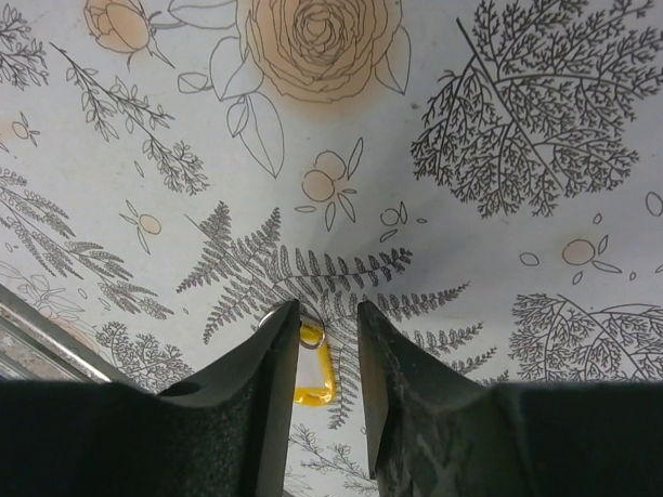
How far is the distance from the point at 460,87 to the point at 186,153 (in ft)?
0.277

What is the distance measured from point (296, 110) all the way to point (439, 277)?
0.230 feet

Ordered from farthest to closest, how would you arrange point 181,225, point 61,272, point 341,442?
point 341,442, point 61,272, point 181,225

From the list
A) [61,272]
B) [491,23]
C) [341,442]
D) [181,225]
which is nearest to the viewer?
[491,23]

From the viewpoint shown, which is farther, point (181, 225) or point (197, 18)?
point (181, 225)

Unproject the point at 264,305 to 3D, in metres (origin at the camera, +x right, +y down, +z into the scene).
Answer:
(-0.026, 0.022, 0.164)

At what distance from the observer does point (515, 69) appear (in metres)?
0.105

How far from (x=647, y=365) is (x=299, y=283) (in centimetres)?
12.4

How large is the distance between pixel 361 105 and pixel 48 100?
10.1 centimetres

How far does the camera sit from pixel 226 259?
156 mm

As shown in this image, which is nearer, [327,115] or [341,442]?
[327,115]

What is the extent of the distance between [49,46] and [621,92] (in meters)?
0.158

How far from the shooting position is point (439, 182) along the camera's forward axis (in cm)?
12.4

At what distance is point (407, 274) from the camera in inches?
5.64

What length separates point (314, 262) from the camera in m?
0.148

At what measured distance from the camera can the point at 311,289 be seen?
0.155 meters

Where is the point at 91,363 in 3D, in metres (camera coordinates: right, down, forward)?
(-0.120, 0.058, 0.209)

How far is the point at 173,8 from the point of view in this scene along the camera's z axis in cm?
11.3

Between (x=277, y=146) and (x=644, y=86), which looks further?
(x=277, y=146)

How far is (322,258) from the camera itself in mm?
147

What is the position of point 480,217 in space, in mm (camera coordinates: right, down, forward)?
(45, -9, 127)

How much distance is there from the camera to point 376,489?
9.3 centimetres

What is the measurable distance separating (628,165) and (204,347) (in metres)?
0.167
